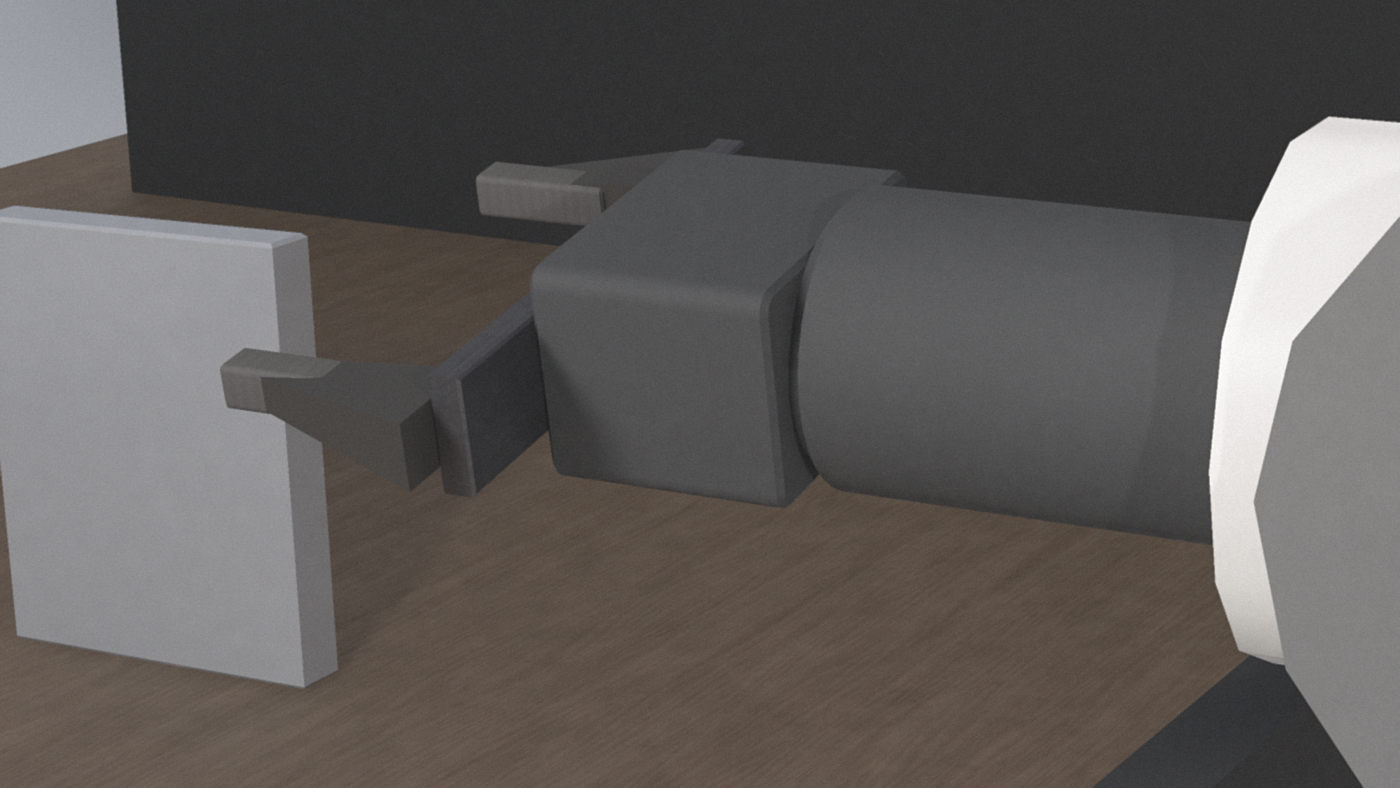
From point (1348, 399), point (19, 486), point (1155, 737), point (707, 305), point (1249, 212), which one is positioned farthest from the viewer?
point (1249, 212)

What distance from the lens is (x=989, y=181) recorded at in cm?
457.4

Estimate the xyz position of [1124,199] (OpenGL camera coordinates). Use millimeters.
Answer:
(571, 262, -4453)

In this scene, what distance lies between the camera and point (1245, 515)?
46.1 cm

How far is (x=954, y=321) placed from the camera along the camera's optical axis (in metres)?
0.494

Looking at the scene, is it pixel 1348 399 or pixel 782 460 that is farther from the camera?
pixel 782 460

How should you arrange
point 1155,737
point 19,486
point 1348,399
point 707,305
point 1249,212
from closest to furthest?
point 1348,399 < point 707,305 < point 1155,737 < point 19,486 < point 1249,212

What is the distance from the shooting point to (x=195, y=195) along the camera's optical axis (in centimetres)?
550.8

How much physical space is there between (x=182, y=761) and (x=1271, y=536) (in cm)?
265.3

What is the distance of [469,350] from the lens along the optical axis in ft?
1.683

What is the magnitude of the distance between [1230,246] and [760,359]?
73 millimetres

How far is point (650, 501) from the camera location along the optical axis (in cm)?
375.4

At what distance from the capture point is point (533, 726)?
307.7 cm

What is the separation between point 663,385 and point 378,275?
14.536 feet

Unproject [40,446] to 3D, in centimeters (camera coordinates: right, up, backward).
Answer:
(-65.6, -5.2, -329.2)

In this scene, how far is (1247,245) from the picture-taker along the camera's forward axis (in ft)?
1.519

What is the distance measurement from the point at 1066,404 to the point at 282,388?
0.413 ft

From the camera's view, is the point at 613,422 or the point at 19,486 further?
the point at 19,486

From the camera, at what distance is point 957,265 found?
498 mm

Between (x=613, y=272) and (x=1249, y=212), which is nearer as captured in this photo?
(x=613, y=272)

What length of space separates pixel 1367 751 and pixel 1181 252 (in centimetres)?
8.2

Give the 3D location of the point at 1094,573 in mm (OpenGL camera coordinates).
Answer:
(411, -187, -3447)

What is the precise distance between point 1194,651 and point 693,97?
6.041 ft
